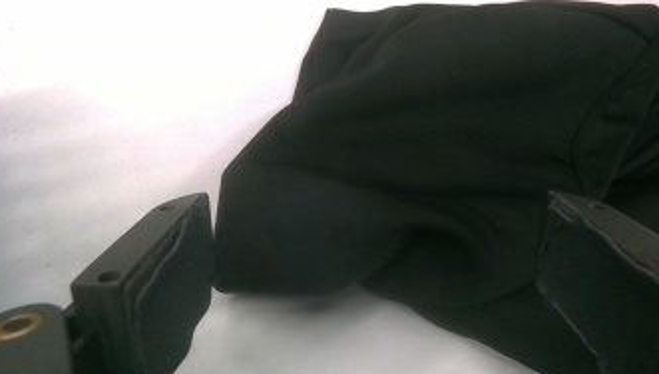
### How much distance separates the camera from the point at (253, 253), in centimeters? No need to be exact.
13 centimeters

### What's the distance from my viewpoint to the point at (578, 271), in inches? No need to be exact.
3 inches

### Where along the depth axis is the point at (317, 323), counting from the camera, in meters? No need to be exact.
0.14 meters

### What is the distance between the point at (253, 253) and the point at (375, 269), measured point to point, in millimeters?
41 millimeters

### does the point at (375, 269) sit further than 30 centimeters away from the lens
no

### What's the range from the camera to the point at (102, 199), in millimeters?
157 millimeters

